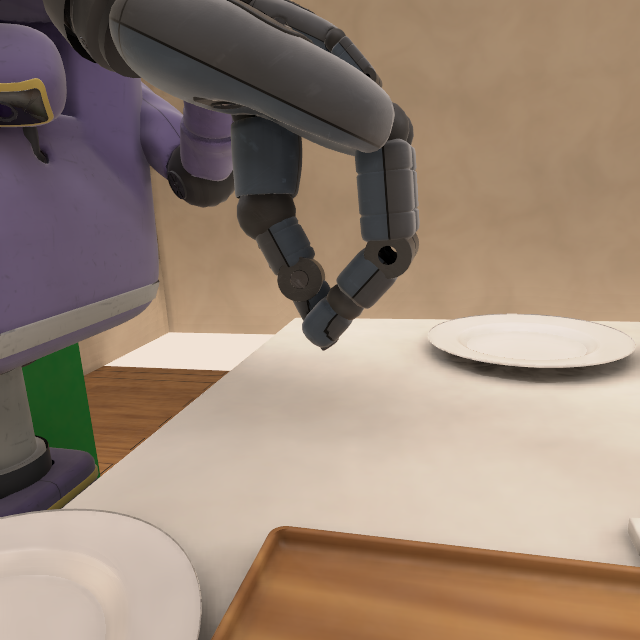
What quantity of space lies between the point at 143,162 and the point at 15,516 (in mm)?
489

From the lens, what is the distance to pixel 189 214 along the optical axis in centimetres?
435.9

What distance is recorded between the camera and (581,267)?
3714 mm

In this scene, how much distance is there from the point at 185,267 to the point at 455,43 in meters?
2.680

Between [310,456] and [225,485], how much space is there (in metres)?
0.085

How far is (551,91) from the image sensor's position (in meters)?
3.498

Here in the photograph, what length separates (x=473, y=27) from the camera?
352.1cm

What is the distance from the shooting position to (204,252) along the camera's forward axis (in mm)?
4409

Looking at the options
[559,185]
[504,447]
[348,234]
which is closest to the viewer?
[504,447]

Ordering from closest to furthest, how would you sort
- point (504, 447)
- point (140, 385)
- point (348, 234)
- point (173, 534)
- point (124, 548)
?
point (124, 548), point (173, 534), point (504, 447), point (140, 385), point (348, 234)

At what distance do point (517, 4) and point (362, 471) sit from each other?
12.775 ft

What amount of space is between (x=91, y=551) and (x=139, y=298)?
1.395 ft

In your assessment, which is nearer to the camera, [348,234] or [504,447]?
[504,447]

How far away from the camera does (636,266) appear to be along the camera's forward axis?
11.896 ft

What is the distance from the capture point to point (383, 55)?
12.138ft

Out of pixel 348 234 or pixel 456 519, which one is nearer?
pixel 456 519

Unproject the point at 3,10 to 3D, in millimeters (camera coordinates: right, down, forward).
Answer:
(-349, -341, 578)

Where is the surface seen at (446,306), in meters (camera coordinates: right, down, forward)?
(0.968, -0.103, 4.017)

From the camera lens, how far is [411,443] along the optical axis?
1.671 feet

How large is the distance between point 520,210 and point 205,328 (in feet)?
8.882

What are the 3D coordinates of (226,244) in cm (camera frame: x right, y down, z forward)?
(-77.4, -62.5, 434.2)

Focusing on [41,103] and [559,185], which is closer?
[41,103]

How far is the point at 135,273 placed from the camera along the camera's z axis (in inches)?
27.85
